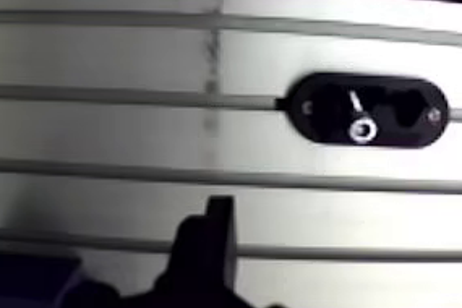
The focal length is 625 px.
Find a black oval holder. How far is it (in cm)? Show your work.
Position in the image: (370, 114)
Opposite edges: (277, 105), (449, 114)
Span in the image = √((449 - 277)² + (114 - 105)²) = 172 px
True span ≈ 11.1 cm
Distance = focal length · true span / span in the image = 625 · 11.1 / 172 = 40.3 cm
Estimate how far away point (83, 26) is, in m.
0.380
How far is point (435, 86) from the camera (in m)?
0.390
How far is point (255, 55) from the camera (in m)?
0.390
